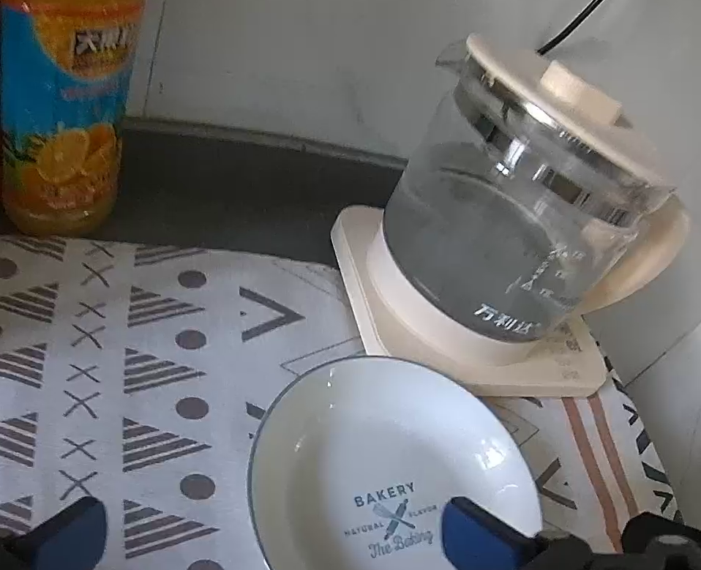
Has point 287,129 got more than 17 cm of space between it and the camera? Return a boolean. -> True
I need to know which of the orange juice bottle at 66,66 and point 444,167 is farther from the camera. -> Point 444,167.
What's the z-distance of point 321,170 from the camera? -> 43.2 cm.
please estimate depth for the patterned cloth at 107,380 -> 27.2 cm.
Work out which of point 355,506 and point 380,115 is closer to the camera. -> Point 355,506.
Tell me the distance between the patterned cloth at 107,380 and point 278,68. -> 25.1 cm.
